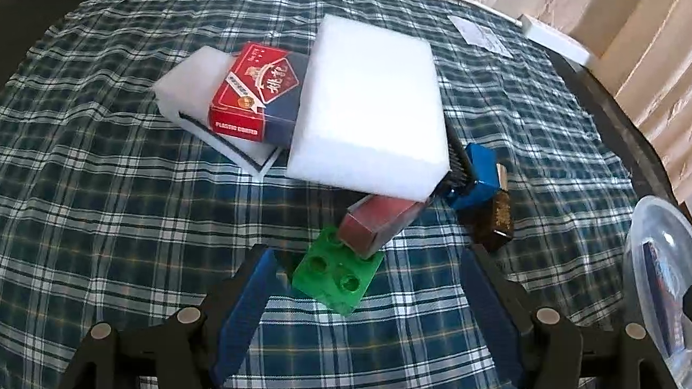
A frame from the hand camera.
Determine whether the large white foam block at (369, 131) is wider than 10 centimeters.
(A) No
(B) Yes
(A) No

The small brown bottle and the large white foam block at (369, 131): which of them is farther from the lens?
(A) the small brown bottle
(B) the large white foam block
(A) the small brown bottle

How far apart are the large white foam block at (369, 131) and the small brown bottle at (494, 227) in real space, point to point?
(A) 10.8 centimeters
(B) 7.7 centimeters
(A) 10.8 centimeters

